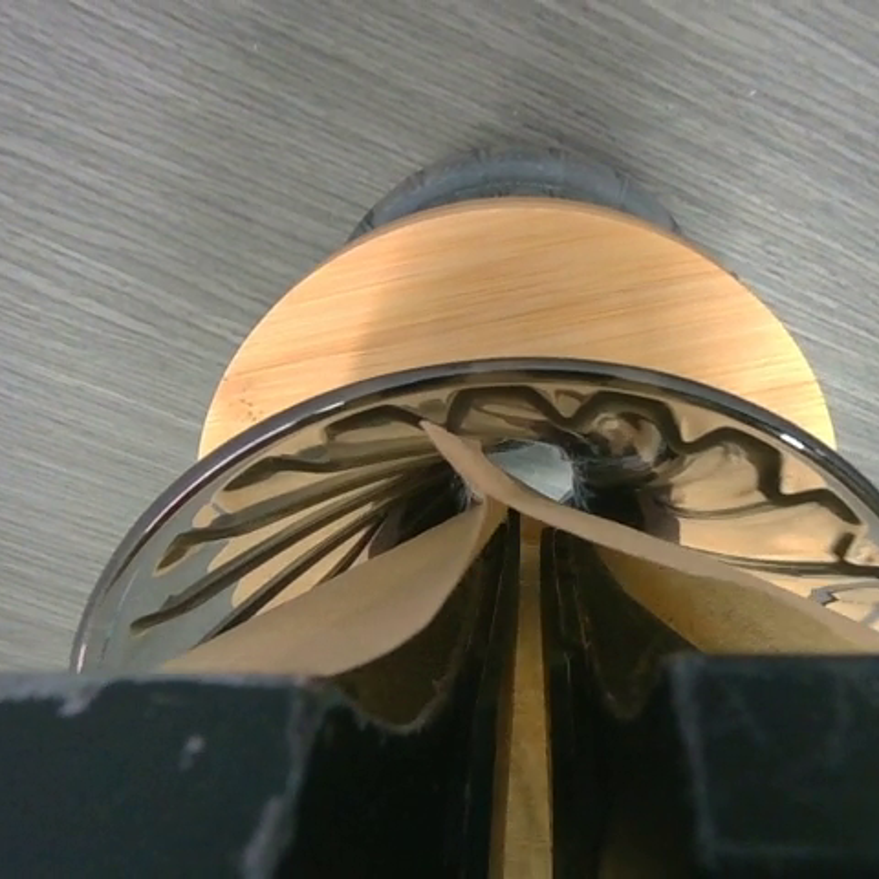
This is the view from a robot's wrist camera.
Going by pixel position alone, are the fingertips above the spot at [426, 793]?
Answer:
yes
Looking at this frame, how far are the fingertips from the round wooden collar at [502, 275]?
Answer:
0.050 m
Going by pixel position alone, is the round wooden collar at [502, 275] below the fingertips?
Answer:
no
